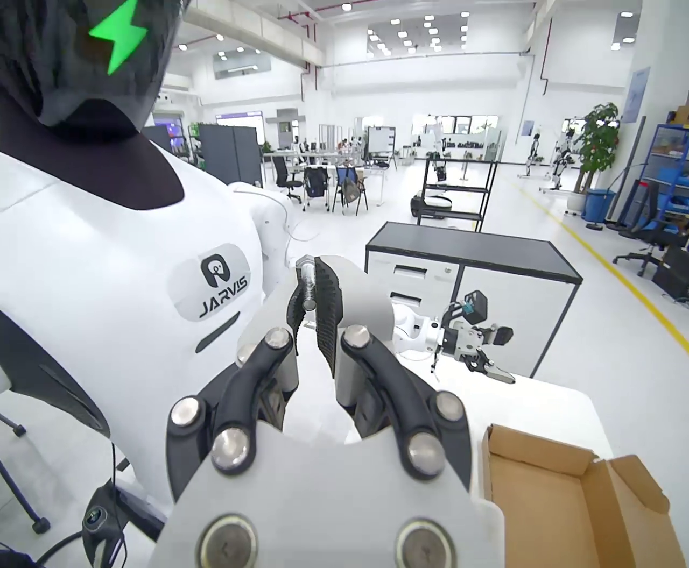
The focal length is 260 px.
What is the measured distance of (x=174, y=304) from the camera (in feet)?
0.764

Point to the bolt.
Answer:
[308,286]

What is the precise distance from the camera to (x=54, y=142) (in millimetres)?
205

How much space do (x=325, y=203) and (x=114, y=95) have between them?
4540 mm

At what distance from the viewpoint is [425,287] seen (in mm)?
1008

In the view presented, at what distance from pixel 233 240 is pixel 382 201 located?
16.070 feet

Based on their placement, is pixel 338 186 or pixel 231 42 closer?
pixel 338 186

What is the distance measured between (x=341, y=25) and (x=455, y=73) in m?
2.806

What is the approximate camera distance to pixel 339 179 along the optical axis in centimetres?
406.7

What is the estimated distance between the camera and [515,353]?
3.220 ft

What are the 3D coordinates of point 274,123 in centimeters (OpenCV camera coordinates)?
(-132.3, -357.7, 605.3)

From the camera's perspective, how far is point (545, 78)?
4920mm

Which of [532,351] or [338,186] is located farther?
[338,186]

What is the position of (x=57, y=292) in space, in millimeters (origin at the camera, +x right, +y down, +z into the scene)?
(-195, 12, 179)

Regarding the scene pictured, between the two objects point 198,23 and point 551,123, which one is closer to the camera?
point 198,23

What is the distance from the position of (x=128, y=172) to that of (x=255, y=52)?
7.241 metres

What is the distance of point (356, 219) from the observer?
407.0cm

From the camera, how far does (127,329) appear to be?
8.20 inches
